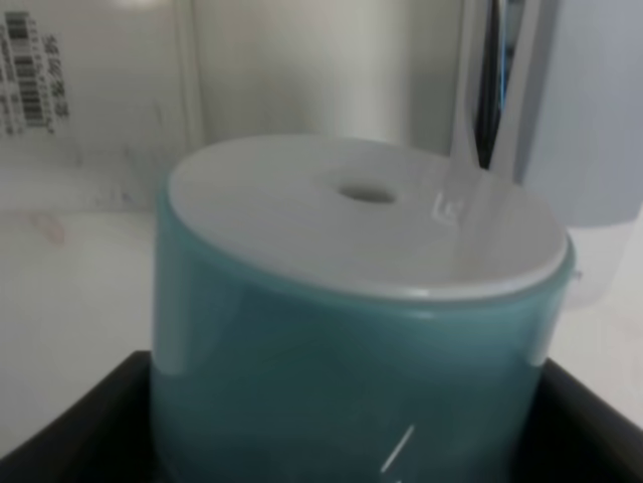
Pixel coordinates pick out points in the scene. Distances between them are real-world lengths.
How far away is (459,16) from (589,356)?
14.5 cm

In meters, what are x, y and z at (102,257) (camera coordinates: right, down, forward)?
(-0.083, 0.005, 0.234)

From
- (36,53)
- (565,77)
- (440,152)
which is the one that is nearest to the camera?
(565,77)

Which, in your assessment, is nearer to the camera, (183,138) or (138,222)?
(183,138)

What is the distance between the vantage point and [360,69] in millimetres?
215

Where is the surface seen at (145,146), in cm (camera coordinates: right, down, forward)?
(-5.5, -3.1, 19.4)

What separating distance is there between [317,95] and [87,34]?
0.254 feet

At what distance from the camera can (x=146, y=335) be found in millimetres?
245

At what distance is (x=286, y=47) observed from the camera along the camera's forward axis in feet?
0.69

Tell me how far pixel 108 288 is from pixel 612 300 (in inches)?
7.86

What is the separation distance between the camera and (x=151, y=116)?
191 millimetres

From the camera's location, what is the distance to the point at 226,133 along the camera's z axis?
220 millimetres

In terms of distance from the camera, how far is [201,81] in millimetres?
215

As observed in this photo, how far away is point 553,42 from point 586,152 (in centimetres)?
3.0

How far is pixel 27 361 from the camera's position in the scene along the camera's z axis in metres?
0.25

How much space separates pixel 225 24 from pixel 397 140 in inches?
2.85

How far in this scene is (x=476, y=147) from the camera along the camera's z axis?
214 millimetres

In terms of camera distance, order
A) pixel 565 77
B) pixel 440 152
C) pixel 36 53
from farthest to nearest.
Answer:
pixel 440 152, pixel 36 53, pixel 565 77

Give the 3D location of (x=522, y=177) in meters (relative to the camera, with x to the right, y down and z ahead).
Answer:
(0.054, -0.018, 0.160)

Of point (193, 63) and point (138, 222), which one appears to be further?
point (138, 222)

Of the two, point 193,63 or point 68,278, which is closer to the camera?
point 193,63

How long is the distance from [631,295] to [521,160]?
0.387 ft

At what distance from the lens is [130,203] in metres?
0.20
